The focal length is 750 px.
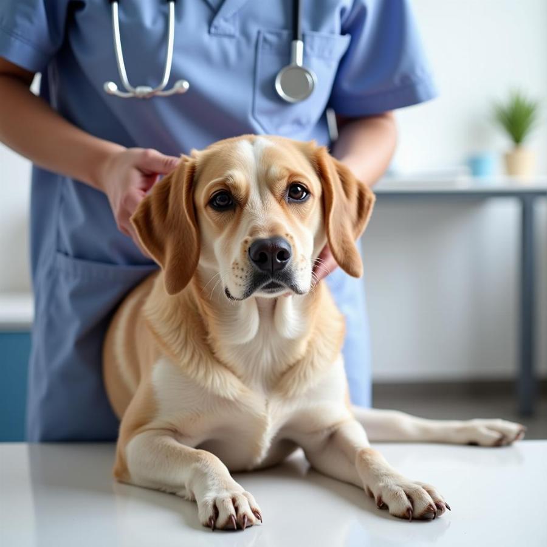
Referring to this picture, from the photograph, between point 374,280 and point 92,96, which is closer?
point 92,96

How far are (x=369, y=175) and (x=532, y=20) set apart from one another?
3168mm

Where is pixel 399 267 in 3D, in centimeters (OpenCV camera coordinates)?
(65, -3, 393)

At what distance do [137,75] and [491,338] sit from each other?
10.6 ft

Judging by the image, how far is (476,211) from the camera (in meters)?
3.97

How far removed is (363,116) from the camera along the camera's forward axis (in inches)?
53.1

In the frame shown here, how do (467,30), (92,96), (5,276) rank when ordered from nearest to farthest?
(92,96) < (5,276) < (467,30)

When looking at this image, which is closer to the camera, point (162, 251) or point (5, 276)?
point (162, 251)

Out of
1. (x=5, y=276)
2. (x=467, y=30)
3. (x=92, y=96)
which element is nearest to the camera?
(x=92, y=96)

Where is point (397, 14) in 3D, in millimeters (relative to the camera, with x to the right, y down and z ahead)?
(209, -438, 1274)

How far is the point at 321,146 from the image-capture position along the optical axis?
108cm

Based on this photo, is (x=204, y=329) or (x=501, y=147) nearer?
(x=204, y=329)

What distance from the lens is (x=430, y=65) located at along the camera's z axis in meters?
1.34

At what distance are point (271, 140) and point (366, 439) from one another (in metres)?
0.43

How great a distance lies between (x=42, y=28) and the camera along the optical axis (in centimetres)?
115

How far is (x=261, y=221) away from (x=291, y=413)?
26cm

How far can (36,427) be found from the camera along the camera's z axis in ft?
4.25

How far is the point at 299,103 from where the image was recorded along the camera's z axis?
1191mm

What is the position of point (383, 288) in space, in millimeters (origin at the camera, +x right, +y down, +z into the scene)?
(574, 78, 3949)

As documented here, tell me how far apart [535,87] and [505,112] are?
31cm

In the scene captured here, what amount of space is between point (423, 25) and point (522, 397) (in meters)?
1.94

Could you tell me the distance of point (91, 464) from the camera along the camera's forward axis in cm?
107

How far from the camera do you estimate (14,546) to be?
74cm
